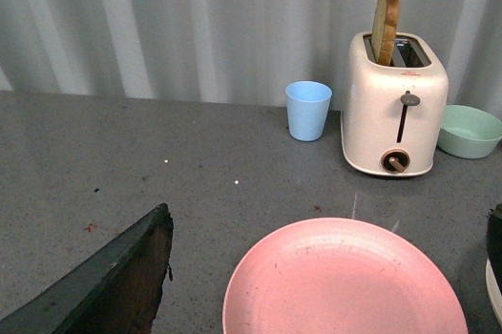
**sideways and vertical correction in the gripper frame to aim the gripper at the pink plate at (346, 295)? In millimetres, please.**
To line the gripper up with the pink plate at (346, 295) in its own frame, it should move 48 millimetres to the right and 274 millimetres down.

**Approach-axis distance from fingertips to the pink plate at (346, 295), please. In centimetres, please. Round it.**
Moving straight along its axis, the tool tip reaches the level of the pink plate at (346, 295) after 19 centimetres.

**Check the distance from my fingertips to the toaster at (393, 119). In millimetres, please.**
The distance separating the toaster at (393, 119) from the fingertips is 432 millimetres.

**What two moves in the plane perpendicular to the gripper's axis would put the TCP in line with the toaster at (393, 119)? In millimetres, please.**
The alignment correction needed for the toaster at (393, 119) in gripper coordinates is 126 millimetres to the right and 165 millimetres down.

